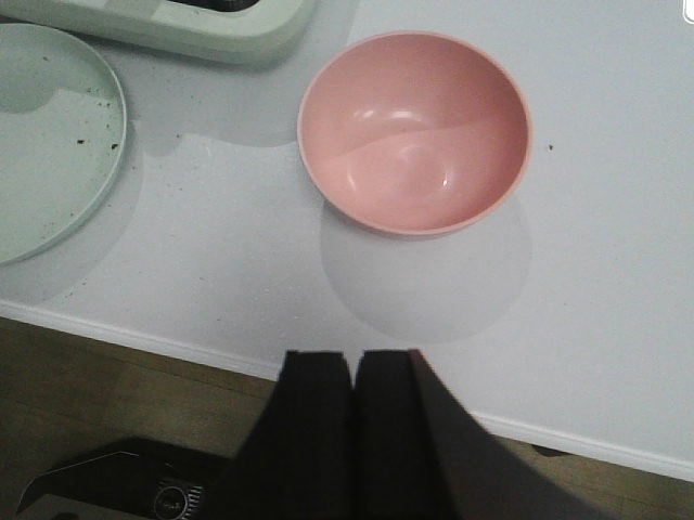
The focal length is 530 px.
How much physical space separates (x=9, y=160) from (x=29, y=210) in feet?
0.143

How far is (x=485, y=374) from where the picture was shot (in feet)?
1.040

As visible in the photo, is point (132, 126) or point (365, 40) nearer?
point (365, 40)

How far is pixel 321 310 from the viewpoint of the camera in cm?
33.3

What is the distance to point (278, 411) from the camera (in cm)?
8.5

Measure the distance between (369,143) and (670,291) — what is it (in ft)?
0.690

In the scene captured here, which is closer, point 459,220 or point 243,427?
point 459,220

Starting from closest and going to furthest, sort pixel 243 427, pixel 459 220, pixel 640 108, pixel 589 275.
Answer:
pixel 459 220 < pixel 589 275 < pixel 640 108 < pixel 243 427

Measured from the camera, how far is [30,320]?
334mm

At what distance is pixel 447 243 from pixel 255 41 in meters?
0.181

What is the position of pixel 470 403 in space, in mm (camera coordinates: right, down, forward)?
(69, 91, 312)

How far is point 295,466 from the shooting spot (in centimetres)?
7.3

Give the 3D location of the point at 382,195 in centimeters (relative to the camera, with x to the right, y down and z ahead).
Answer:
(2.0, -3.4, 33.8)

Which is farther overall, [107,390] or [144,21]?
[107,390]

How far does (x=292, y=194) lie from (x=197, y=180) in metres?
0.066

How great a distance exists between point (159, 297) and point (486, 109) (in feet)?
0.779

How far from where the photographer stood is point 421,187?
34.1 centimetres

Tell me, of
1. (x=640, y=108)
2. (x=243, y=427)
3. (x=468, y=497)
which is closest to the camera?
(x=468, y=497)

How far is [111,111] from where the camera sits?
379mm

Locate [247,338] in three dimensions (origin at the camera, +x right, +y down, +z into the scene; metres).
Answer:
(-0.064, 0.055, 0.327)

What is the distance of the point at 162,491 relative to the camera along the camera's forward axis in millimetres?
939

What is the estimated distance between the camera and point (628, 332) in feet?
1.063

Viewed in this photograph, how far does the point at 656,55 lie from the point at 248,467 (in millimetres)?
435
